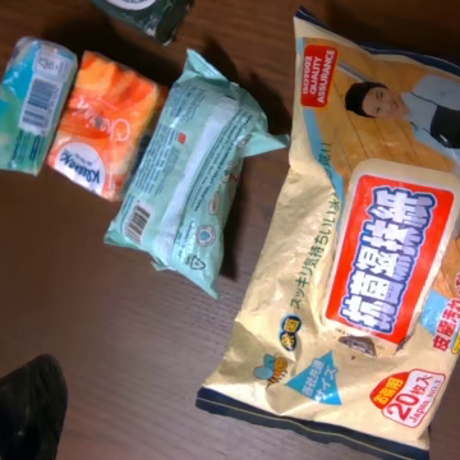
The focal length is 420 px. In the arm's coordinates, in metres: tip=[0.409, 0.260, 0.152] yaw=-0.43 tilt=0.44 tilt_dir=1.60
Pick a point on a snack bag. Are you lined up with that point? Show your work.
Snack bag: pixel (350, 327)
Where the gripper would land: (313, 284)
Gap right in the image ≈ 0.019 m
Gap up in the image ≈ -0.021 m
Image right, in the arm's axes = (cos(yaw), sin(yaw)) = (cos(-0.43), sin(-0.43)) = (0.909, -0.417)
Image up, in the arm's axes = (-sin(yaw), cos(yaw)) = (0.417, 0.909)
Move = gap right × image right + gap up × image up = 0.019 × (0.909, -0.417) + (-0.021) × (0.417, 0.909) = (0.009, -0.027) m
Goal = tip + move = (0.409, 0.260) + (0.009, -0.027) = (0.418, 0.233) m
Length of the move = √(0.009² + (-0.027)²) = 0.028 m
Lined up (within 0.02 m)? 0.028 ≥ 0.02, so no
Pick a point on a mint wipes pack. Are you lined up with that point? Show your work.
Mint wipes pack: pixel (211, 128)
Where the gripper would land: (313, 284)
Gap right in the image ≈ -0.054 m
Gap up in the image ≈ 0.083 m
Image right, in the arm's axes = (cos(yaw), sin(yaw)) = (cos(-0.43), sin(-0.43)) = (0.909, -0.417)
Image up, in the arm's axes = (-sin(yaw), cos(yaw)) = (0.417, 0.909)
Move = gap right × image right + gap up × image up = -0.054 × (0.909, -0.417) + 0.083 × (0.417, 0.909) = (-0.014, 0.098) m
Goal = tip + move = (0.409, 0.260) + (-0.014, 0.098) = (0.395, 0.358) m
Length of the move = √((-0.014)² + 0.098²) = 0.099 m
Lined up (within 0.02 m)? 0.099 ≥ 0.02, so no
